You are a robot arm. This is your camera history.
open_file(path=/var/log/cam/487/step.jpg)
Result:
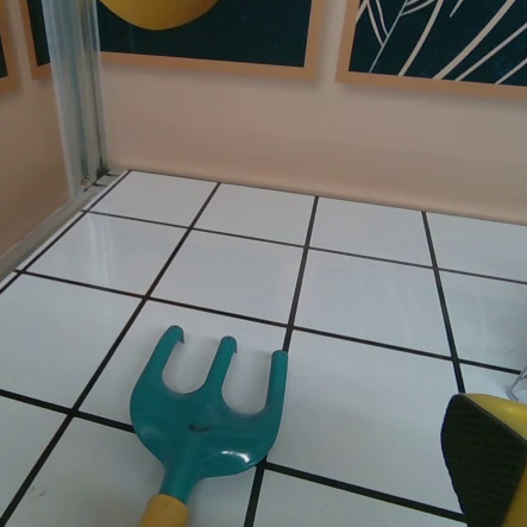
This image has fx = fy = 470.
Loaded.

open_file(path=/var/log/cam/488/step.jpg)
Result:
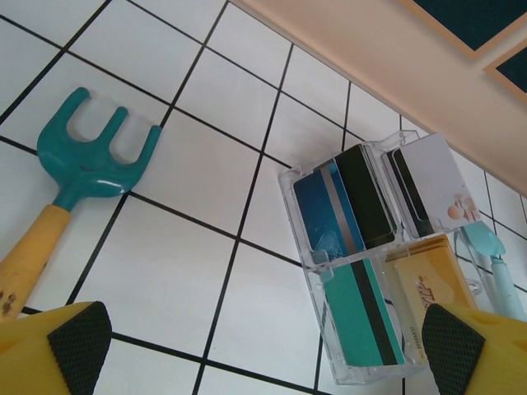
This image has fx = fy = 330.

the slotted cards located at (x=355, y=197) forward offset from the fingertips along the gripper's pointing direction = 0.194m
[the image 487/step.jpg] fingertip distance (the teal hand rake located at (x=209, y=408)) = 0.136m
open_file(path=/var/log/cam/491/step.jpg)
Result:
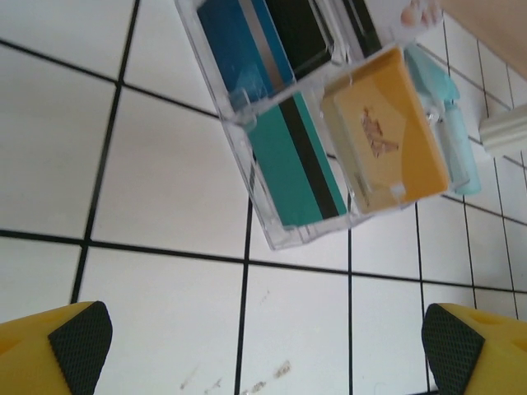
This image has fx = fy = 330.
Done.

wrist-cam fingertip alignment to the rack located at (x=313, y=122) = 0.031m right, 0.023m up
